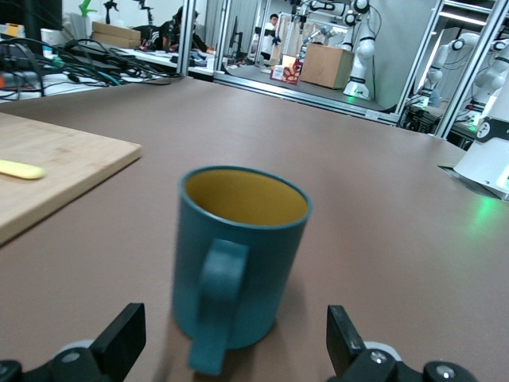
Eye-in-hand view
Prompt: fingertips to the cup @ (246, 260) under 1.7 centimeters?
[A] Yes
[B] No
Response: [B] No

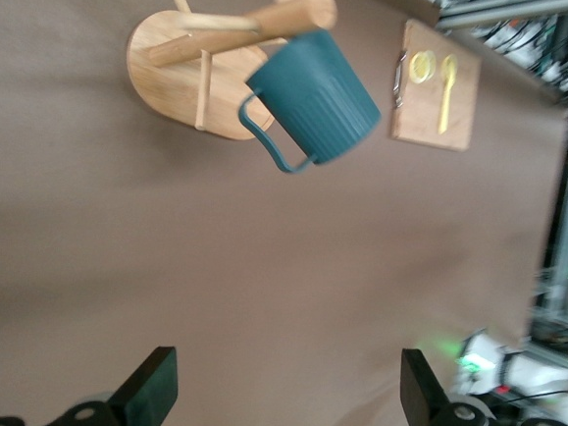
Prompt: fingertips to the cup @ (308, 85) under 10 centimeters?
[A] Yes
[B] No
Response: [B] No

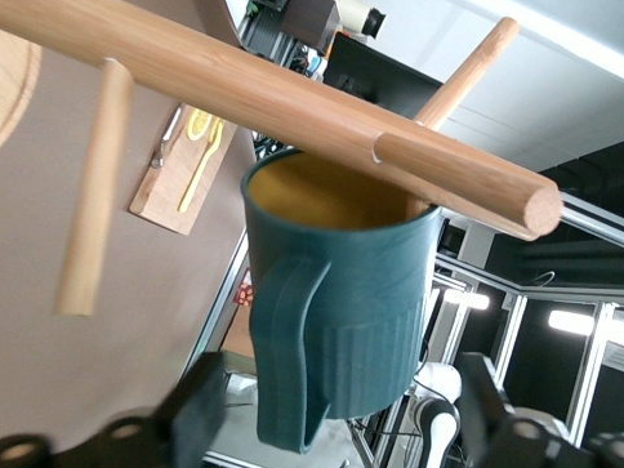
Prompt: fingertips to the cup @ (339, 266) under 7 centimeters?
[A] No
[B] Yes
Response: [B] Yes

